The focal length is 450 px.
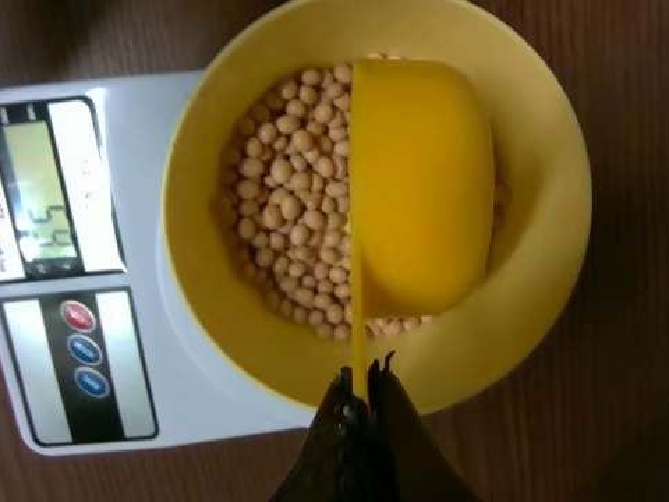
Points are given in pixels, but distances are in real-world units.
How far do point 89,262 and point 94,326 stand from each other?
2.7 cm

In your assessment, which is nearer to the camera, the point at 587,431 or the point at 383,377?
the point at 383,377

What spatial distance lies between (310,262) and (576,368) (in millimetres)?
164

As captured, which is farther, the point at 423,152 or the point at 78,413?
the point at 78,413

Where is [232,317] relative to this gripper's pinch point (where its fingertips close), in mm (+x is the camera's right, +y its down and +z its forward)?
(-37, -12, 56)

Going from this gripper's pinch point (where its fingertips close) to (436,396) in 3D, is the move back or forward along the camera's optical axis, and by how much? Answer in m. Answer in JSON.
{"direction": "forward", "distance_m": 0.048}

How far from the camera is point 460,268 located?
97 mm

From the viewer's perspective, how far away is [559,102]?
5.11 inches

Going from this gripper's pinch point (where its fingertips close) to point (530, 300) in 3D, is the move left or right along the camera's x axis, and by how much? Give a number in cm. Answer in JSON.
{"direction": "right", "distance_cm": 6.0}

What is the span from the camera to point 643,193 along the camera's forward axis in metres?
0.217

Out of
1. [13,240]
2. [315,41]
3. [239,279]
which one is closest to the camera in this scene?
[315,41]

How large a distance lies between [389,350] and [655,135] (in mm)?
170

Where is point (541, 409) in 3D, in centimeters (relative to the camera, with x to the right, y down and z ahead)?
(11.0, 8.4, 23.6)

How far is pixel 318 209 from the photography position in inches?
6.29

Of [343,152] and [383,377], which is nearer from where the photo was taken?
[383,377]

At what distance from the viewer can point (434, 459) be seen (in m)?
0.065

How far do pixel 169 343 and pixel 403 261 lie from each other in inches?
5.20

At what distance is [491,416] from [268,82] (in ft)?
0.643

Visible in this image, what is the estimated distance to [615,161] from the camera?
21.3 centimetres

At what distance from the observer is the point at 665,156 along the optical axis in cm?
21.5

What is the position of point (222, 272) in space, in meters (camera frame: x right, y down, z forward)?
(-0.038, 0.007, 0.156)

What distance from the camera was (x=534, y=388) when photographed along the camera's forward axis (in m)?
0.233

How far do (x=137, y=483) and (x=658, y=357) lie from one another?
0.914 ft

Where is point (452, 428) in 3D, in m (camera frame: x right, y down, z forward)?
(0.062, 0.093, 0.234)

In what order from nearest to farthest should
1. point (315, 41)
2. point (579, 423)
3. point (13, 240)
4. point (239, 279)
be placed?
point (315, 41) < point (239, 279) < point (13, 240) < point (579, 423)

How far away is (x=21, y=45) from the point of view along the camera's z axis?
18.4cm

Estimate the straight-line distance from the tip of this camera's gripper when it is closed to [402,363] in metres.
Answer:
0.070
